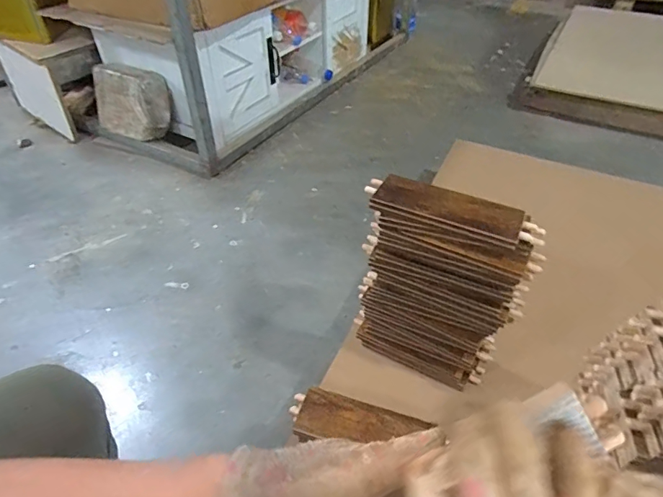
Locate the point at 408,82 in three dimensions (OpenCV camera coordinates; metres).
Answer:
(0.309, -0.669, 1.767)

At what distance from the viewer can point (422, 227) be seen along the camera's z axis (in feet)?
1.707

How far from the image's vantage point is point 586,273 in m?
0.841

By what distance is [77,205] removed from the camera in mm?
1202

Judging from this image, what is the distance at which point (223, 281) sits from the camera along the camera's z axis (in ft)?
3.356

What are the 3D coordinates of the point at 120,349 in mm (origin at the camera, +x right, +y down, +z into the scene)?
(-429, 206, 893)

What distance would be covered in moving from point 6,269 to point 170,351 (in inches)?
19.56

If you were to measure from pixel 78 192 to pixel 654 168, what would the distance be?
1716 mm

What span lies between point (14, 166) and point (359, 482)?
1.577 m

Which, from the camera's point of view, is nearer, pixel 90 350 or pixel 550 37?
pixel 90 350

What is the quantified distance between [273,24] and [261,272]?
804mm

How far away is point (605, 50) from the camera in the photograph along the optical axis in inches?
74.73

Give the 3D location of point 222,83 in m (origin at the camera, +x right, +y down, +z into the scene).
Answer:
(-0.315, -0.475, 1.265)

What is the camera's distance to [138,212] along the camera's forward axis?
47.42 inches

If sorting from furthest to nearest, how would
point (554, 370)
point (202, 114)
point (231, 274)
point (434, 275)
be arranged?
point (202, 114), point (231, 274), point (554, 370), point (434, 275)

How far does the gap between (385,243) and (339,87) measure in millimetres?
1320

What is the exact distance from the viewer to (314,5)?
145.6 centimetres

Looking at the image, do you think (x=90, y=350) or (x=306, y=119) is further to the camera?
(x=306, y=119)

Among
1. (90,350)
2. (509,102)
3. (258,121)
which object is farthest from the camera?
(509,102)

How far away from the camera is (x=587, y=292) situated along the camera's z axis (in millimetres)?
821

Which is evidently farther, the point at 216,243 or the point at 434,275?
the point at 216,243

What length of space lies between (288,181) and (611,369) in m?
0.998

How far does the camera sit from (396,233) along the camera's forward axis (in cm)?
54.4
